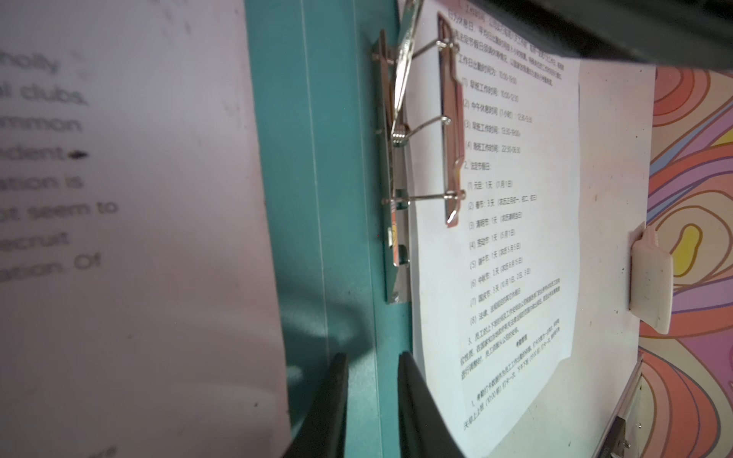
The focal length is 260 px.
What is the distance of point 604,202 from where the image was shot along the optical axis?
0.299m

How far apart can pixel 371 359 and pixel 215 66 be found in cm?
10.9

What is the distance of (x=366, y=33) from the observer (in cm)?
9.6

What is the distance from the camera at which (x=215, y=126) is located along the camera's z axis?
7.1 cm

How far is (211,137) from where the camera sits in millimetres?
70

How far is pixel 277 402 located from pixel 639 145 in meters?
0.569

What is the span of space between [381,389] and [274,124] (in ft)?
0.350

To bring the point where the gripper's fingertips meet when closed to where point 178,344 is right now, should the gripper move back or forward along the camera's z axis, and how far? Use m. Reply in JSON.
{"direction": "back", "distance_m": 0.025}

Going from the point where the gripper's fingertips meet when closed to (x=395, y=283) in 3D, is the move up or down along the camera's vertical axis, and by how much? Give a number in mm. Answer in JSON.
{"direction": "up", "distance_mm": 27}

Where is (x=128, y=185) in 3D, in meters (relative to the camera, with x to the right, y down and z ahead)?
(-0.057, -0.009, 0.061)

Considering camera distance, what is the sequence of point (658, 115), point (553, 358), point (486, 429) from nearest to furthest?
point (486, 429), point (553, 358), point (658, 115)

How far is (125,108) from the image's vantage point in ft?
0.197

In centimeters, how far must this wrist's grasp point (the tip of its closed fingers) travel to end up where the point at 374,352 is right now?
1.4

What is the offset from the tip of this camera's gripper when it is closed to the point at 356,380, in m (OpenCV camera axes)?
(-0.004, 0.008, 0.009)

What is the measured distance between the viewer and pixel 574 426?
0.274 m

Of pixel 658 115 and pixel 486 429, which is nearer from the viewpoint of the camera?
pixel 486 429

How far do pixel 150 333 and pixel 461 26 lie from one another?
0.542 ft

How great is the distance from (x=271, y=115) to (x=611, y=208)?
0.409 m

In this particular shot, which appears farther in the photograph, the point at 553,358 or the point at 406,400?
the point at 553,358

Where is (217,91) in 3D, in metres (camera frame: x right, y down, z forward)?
(-0.041, -0.034, 0.070)

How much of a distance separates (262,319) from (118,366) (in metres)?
0.033

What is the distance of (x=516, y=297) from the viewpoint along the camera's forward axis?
17.6cm

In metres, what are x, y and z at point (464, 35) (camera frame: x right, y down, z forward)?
(0.048, -0.087, 0.127)

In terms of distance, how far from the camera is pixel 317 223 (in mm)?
90

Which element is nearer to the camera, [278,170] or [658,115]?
[278,170]

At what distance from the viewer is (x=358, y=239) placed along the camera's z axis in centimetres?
10.1

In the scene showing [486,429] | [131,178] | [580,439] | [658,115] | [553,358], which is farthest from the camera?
[658,115]
